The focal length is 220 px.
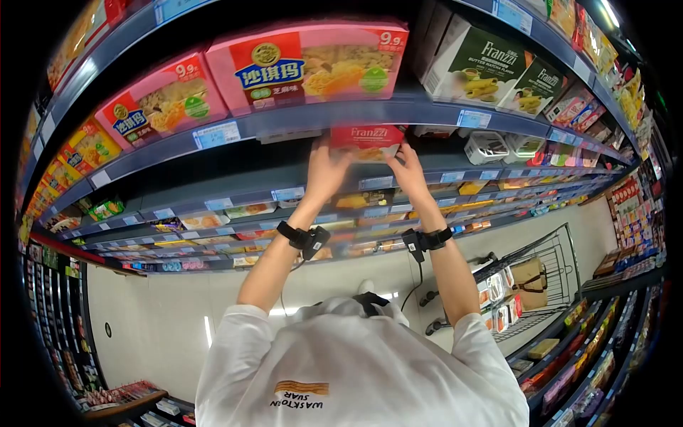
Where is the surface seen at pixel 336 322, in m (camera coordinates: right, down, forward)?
(-0.023, 0.229, 0.423)

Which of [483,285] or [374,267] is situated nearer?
[483,285]

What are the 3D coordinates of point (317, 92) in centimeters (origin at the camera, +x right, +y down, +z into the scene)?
(-4.1, -16.6, 26.4)

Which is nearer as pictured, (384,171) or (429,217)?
(429,217)

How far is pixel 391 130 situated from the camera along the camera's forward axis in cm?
42.3

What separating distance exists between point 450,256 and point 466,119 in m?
0.261

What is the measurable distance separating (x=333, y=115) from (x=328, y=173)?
262 millimetres

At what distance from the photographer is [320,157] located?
407 millimetres

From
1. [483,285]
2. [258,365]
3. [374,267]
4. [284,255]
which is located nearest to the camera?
[258,365]

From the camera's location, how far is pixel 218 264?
3.996ft

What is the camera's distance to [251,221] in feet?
2.334

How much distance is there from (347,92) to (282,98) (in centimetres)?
9.1

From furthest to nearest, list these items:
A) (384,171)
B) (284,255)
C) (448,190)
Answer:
(448,190) → (384,171) → (284,255)

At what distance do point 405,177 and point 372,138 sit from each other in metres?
0.105

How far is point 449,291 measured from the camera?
0.372m

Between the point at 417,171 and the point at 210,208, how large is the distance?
20.38 inches

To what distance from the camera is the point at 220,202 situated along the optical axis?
49.8 cm

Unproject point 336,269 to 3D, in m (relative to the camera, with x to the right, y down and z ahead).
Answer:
(-0.074, 0.363, 1.393)

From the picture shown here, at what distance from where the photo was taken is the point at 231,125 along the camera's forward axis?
0.905 ft

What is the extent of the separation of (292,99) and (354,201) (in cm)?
46.4

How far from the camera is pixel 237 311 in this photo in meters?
0.312

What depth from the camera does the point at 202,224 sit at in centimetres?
64.5
